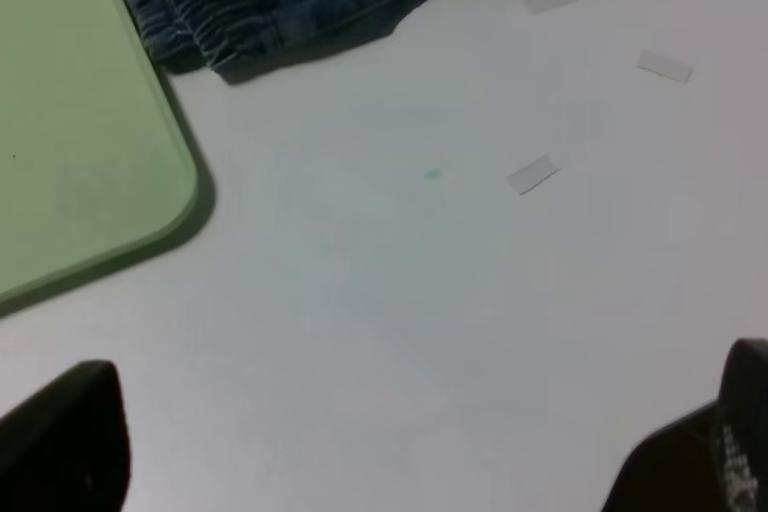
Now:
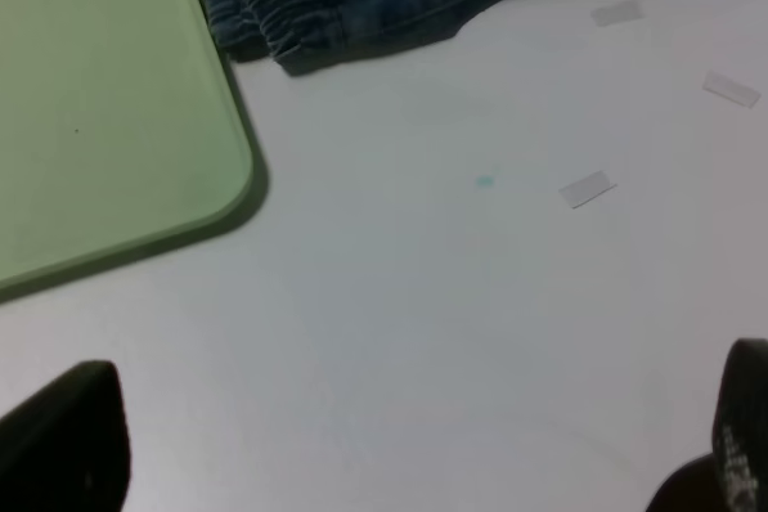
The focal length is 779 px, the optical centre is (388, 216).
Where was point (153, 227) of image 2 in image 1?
[100, 248]
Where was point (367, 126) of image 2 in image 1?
[311, 129]
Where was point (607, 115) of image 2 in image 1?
[547, 100]
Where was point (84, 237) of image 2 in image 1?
[29, 264]
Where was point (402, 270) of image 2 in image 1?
[356, 270]
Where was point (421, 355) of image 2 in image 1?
[381, 353]
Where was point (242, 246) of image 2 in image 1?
[193, 260]
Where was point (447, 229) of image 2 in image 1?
[398, 226]
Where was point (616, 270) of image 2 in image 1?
[567, 252]
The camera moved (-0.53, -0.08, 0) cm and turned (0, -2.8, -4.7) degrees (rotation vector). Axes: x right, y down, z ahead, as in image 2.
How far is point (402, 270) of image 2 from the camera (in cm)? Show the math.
Match in image 1: (356, 270)
Lens distortion: small
Without the rotation = (356, 270) rotated by (0, 2.8, 4.7) degrees = (390, 269)
Disparity in x = 390 − 402 = -12 px
Pixels from centre = 390 − 388 = 2 px
Depth = (focal length × move right − pixels from centre × move ahead) / disparity = (779 × (-0.53) − 2 × 0) / (-12) = (-412.87 − 0) / (-12) = -412.87 / (-12) = 34.4 cm
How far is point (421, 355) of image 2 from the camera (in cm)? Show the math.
Match in image 1: (381, 353)
Lens distortion: small
Without the rotation = (381, 353) rotated by (0, 2.8, 4.7) degrees = (408, 354)
Disparity in x = 408 − 421 = -13 px
Pixels from centre = 408 − 388 = 20 px
Depth = (focal length × move right − pixels from centre × move ahead) / disparity = (779 × (-0.53) − 20 × 0) / (-13) = (-412.87 − 0) / (-13) = -412.87 / (-13) = 31.8 cm
